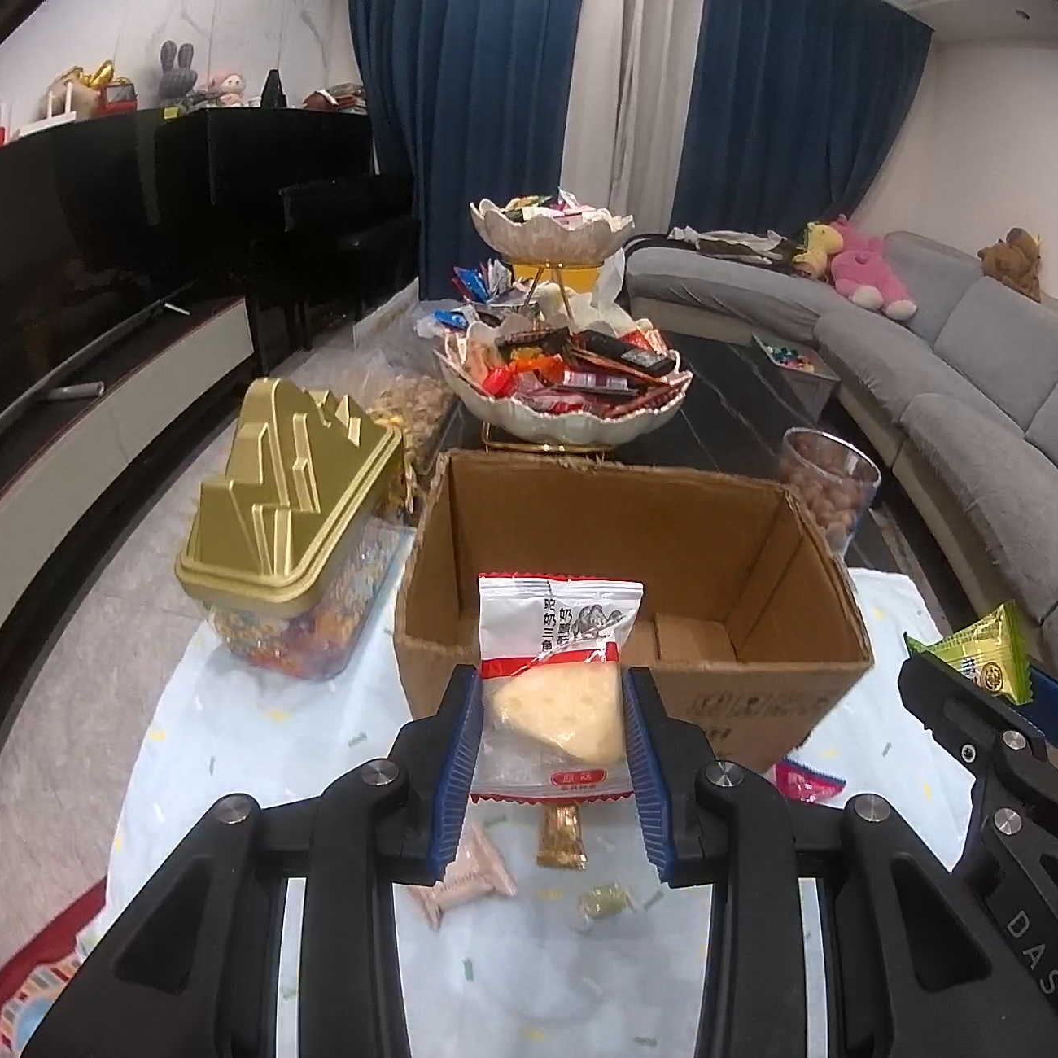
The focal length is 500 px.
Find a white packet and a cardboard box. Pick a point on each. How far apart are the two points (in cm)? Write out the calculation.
White packet: at (554, 637), depth: about 12.6 cm
Cardboard box: at (749, 633), depth: about 36.6 cm
Difference across the image: about 15.9 cm
Depth difference = 36.6 - 12.6 = 24.0 cm
Total distance = sqrt(difference across the image^2 + depth difference^2) = sqrt(15.9^2 + 24.0^2) = 28.8 cm
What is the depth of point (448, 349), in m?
0.540
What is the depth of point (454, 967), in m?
0.213
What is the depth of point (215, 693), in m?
0.320
